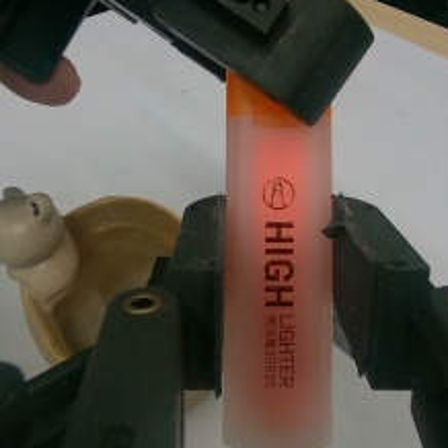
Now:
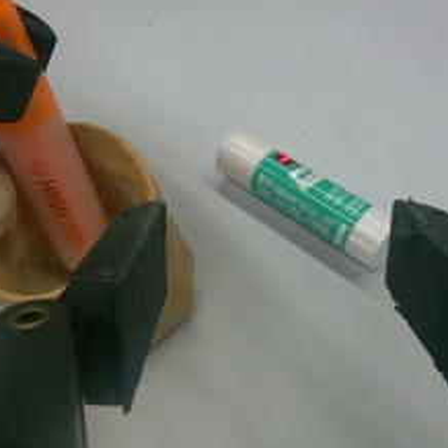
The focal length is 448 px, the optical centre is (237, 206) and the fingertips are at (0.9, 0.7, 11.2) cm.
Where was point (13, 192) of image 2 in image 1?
[77, 262]
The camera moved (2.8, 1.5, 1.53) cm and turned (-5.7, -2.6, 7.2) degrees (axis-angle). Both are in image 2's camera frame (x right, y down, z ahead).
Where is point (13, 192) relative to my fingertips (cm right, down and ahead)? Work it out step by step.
Same point in image 1: (77, 262)
Lens distortion: small
Corrected for the turn = (77, 262) rotated by (5.7, 2.6, -7.2) degrees = (106, 235)
Disparity in x = 106 - 13 = 93 px
Pixels from centre = 106 - 237 = -131 px
Depth = (focal length * move right - pixels from centre * move ahead) / disparity = (448 * 2.8 - (-131) * 1.53) / 93 = (1254.4 - (-200.43)) / 93 = 1454.83 / 93 = 15.6 cm
Right of the camera = (x - centre x) * depth / focal length = (13 - 237) * 15.6 / 448 = -7.8 cm
Down from the camera = (y - centre y) * depth / focal length = (192 - 206) * 15.6 / 448 = -0.5 cm
From the fingertips = (right, down, depth) - fingertips = (-7.8, -0.5, 15.6) - (0.9, 0.7, 11.2) = (-8.7, -1.2, 4.4) cm
Between the fingers? no
